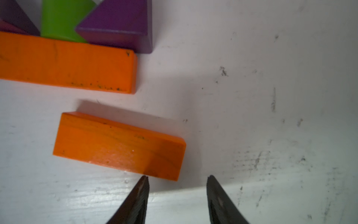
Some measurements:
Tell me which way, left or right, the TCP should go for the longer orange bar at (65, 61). Left
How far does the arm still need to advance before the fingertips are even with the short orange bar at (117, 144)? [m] Approx. 0.006 metres
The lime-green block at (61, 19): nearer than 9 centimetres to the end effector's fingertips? No
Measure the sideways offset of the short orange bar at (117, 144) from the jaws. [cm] 4.3 centimetres left
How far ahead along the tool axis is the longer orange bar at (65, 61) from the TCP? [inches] Approx. 1.0 inches
